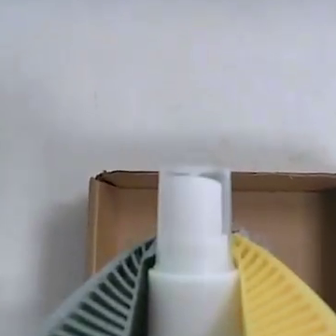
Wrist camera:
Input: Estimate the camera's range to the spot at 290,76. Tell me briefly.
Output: The camera is 25.0 cm from the spot at 290,76.
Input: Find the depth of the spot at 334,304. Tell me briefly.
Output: About 23.7 cm.
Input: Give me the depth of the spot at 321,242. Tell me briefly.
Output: Its depth is about 24.1 cm.
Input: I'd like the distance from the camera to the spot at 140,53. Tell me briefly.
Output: 24.9 cm from the camera.
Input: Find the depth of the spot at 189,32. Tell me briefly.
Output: Close to 25.1 cm.
